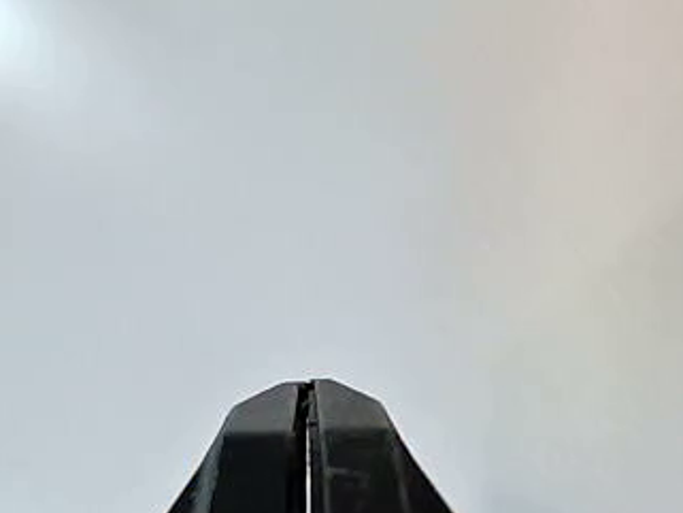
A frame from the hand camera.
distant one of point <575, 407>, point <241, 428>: point <575, 407>
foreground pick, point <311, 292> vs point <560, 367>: point <560, 367>
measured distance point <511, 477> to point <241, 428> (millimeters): 60
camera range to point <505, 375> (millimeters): 124
